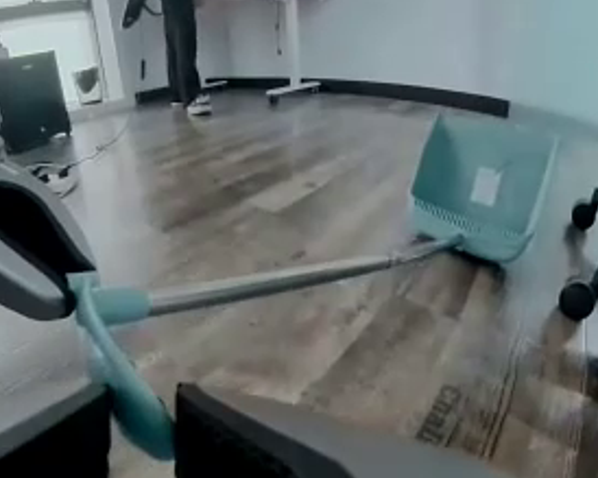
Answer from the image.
Operator: how far the point at (417, 25) from the point at (190, 326)
Give it in metres. Round it. Number only.
Robot: 2.2
Operator: How much distance separates the camera from the point at (201, 64) (metres)? Round it. Number only.
Robot: 2.9
Operator: The point at (417, 25) is how far from the camera (metres)? Round it. Number only.
Robot: 1.9
